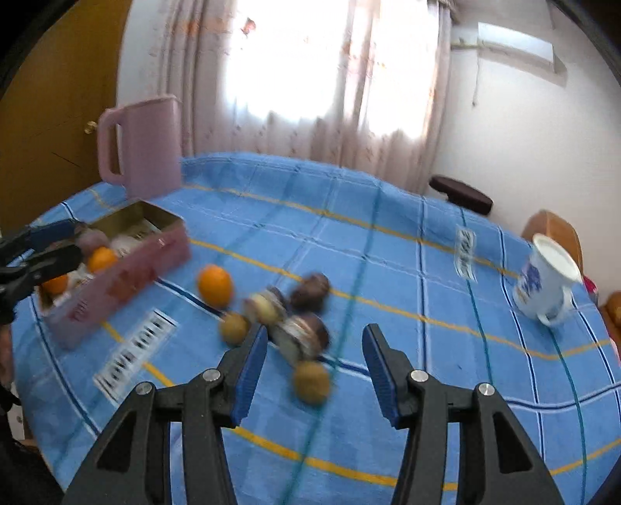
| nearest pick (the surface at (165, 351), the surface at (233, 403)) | The surface at (233, 403) |
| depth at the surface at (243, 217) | 14 in |
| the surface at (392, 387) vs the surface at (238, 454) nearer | The surface at (392, 387) |
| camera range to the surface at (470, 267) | 12 in |
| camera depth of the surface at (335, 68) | 40 in |
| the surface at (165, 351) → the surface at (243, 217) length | 9 in |
